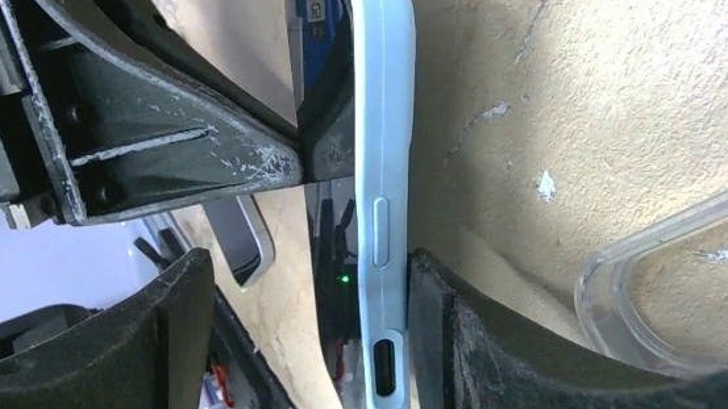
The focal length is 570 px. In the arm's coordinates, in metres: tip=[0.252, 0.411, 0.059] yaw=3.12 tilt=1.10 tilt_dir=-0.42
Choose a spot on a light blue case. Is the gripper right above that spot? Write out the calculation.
Light blue case: pixel (383, 23)
Where the gripper would land: (441, 214)
Gap right in the image ≈ 0.008 m (as if seen from straight overhead; perspective puts the point's pixel left of the landing spot)
Gap up in the image ≈ 0.060 m
Image right, in the arm's axes = (cos(yaw), sin(yaw)) = (cos(3.12), sin(3.12)) = (-1.000, 0.022)
Image up, in the arm's axes = (-sin(yaw), cos(yaw)) = (-0.022, -1.000)
Move = gap right * image right + gap up * image up = 0.008 * (-1.000, 0.022) + 0.060 * (-0.022, -1.000) = (-0.009, -0.060) m
Target = tip + move = (0.252, 0.411) + (-0.009, -0.060) = (0.243, 0.351) m
Length of the move = sqrt((-0.009)^2 + (-0.060)^2) = 0.061 m
Lined up (within 0.02 m)? 0.061 >= 0.02, so no
